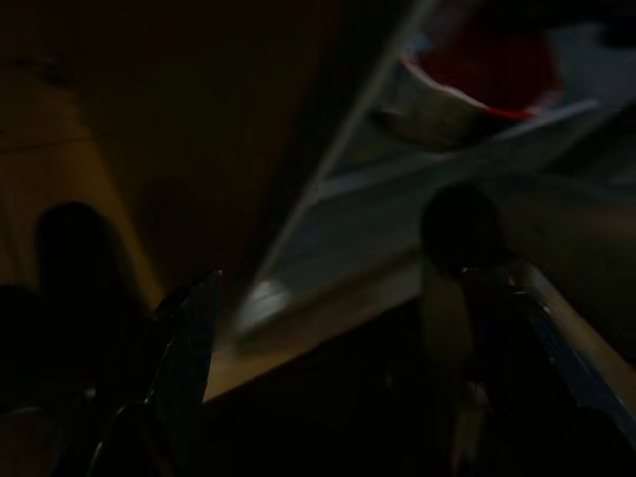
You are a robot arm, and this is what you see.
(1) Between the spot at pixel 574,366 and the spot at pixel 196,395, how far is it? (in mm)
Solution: 73mm
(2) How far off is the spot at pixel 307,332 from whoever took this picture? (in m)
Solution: 0.596m
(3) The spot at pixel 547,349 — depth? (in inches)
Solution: 2.9in
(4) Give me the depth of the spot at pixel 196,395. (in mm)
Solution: 86mm
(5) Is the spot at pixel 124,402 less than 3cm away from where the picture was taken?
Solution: Nope
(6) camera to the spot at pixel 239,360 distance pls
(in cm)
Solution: 54.9cm
